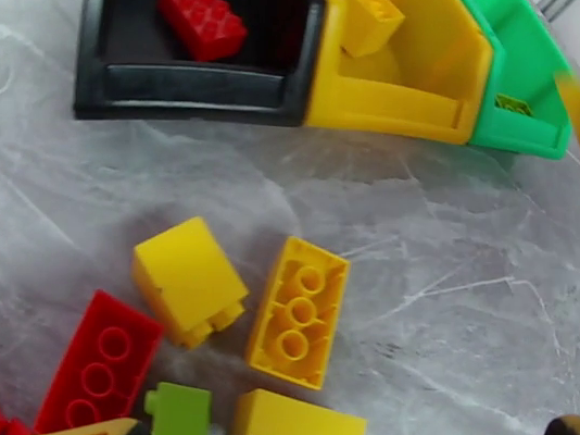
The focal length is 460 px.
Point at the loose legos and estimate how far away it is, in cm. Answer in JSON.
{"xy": [299, 313], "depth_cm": 20.3}
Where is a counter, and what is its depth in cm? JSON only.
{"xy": [473, 244], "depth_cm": 29.9}
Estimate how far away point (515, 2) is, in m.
0.380
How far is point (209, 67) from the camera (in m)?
0.201
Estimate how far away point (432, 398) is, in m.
0.232
